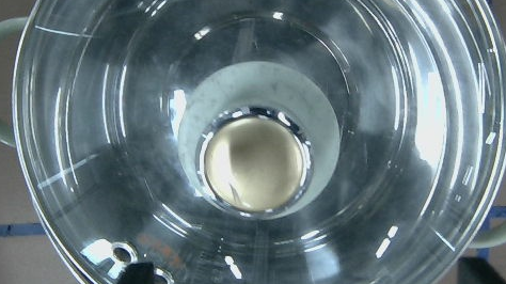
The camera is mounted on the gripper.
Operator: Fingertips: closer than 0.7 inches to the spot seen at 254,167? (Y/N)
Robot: N.
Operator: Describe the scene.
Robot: A large, clear, shiny round object fills most of the view, with bright reflections around its rings. At its centre is a cream-coloured disc inside a shiny rim and a pale ring. Parts of a brownish-grey surface with blue lines show around the edges.
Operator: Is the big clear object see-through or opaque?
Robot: It is see-through, with bright reflections on its surface.
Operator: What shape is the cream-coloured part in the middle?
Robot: A round disc.
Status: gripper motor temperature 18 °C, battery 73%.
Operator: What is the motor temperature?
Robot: The gripper motor temperature is 18 °C.
